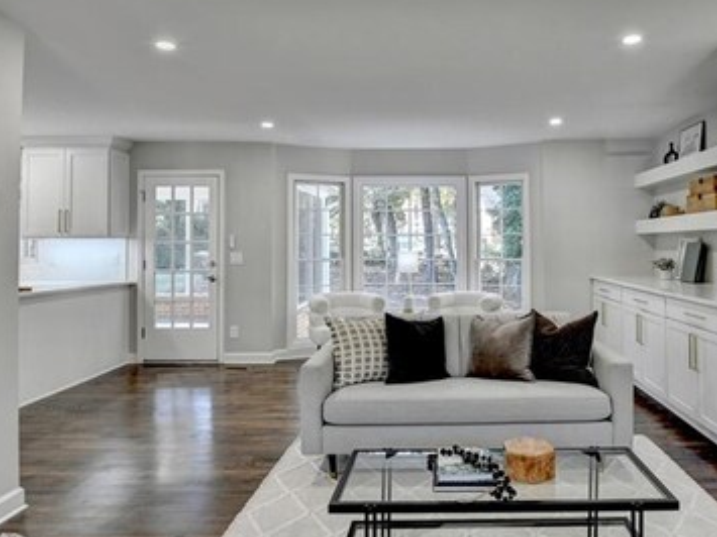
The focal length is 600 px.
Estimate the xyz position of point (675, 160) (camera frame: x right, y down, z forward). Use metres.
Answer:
(2.94, -1.00, 5.17)

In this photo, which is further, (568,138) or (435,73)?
(568,138)

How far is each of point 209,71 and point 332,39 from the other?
1.06 meters

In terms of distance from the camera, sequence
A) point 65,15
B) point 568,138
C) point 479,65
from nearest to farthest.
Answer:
point 65,15 < point 479,65 < point 568,138

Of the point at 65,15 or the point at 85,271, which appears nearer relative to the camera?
the point at 65,15

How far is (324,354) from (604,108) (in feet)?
10.0

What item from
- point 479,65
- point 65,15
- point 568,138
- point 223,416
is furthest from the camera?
point 568,138

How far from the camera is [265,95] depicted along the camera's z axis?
4.56m

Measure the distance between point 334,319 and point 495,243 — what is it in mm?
3533

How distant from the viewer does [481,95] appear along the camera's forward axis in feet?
14.5

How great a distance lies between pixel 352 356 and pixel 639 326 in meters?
2.65

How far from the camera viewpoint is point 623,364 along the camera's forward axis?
10.2 feet

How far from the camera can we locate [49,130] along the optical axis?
6072 mm

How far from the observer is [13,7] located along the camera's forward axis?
3.00m

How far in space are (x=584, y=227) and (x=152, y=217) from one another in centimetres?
465

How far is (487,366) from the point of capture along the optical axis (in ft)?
11.5

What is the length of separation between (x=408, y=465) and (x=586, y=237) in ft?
14.6

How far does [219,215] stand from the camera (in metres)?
6.72

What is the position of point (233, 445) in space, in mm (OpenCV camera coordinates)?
(-767, 1119, 4047)

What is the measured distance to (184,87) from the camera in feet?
14.4

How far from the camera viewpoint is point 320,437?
10.9ft

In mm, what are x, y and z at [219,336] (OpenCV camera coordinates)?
(-1443, 710, 6759)

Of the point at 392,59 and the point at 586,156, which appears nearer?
the point at 392,59
